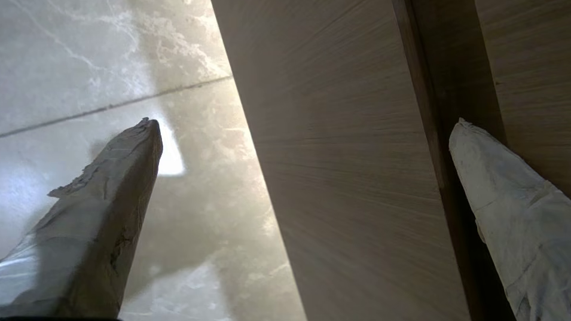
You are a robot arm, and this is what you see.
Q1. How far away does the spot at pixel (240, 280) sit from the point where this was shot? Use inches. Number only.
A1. 23.9

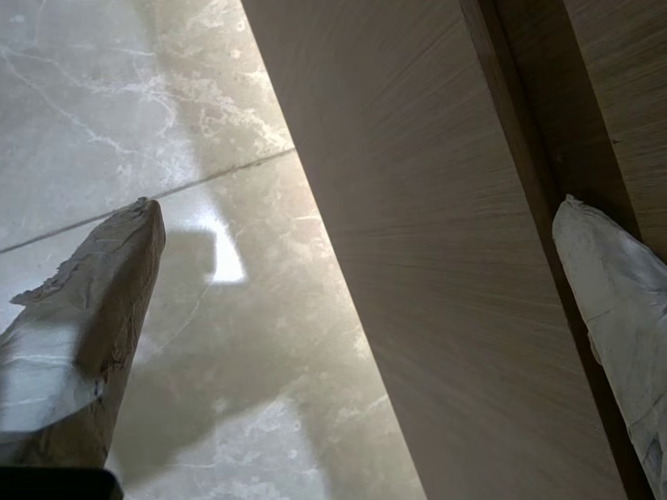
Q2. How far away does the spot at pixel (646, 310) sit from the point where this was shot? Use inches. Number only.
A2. 3.2

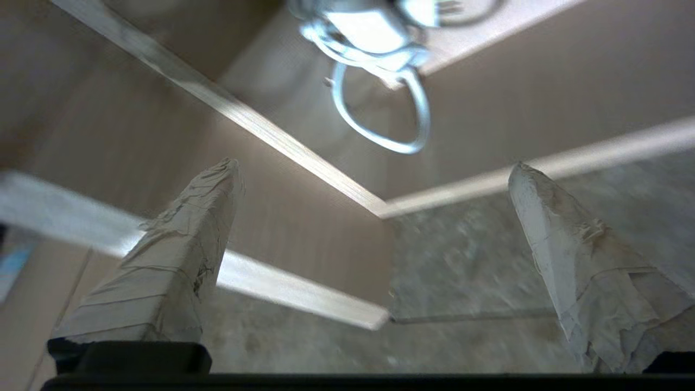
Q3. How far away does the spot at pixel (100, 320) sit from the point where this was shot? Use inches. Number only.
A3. 2.6

